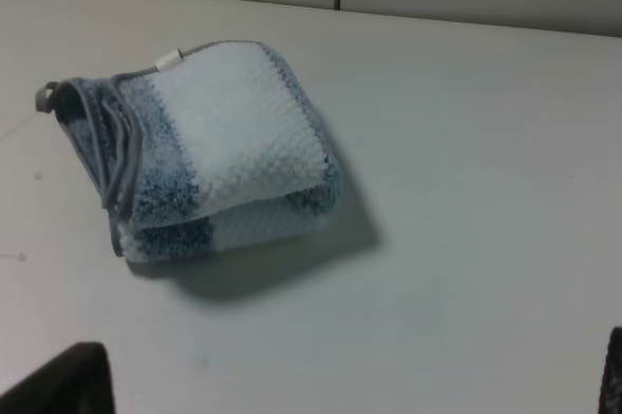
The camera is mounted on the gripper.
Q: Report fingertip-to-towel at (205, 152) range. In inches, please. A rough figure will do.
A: approximately 13 in
